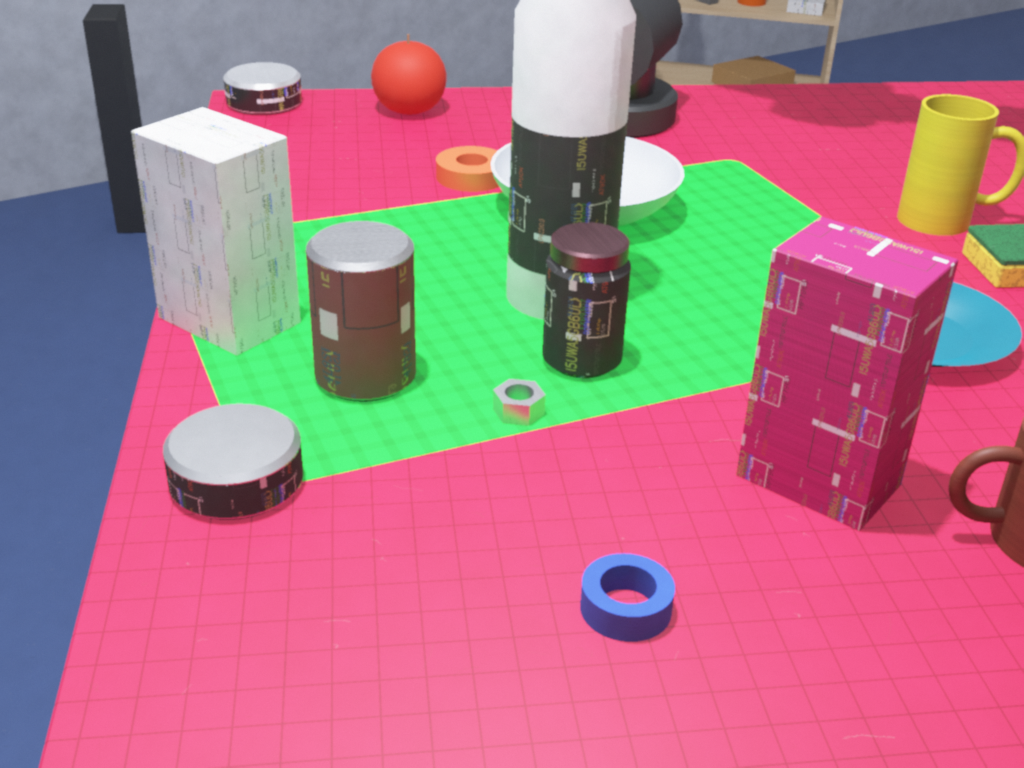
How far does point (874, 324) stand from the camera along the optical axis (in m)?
0.681

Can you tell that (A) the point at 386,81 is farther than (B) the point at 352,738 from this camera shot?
Yes

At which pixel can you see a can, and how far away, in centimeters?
(262, 88), 131.0 centimeters

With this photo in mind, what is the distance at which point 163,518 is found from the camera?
739 millimetres

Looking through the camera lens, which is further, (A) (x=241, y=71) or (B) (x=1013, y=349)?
(A) (x=241, y=71)

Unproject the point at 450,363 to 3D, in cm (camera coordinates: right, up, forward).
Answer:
(-4.6, 1.5, 90.1)

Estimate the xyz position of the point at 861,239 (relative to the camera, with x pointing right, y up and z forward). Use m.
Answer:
(0.209, 0.086, 0.718)

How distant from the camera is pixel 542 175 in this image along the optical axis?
35.33 inches

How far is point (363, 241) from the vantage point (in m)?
0.822

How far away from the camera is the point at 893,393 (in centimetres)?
69.3

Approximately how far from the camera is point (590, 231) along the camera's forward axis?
86.3cm

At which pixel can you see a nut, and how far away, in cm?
(519,402), 82.8 cm

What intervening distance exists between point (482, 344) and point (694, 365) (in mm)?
163

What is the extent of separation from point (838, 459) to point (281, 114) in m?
0.828

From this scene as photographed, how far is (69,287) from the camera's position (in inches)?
111.48

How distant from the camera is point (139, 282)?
9.392 feet

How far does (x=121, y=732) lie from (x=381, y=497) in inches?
8.79

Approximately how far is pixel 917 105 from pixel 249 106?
30.54 inches

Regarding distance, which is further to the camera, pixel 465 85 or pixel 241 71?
pixel 465 85
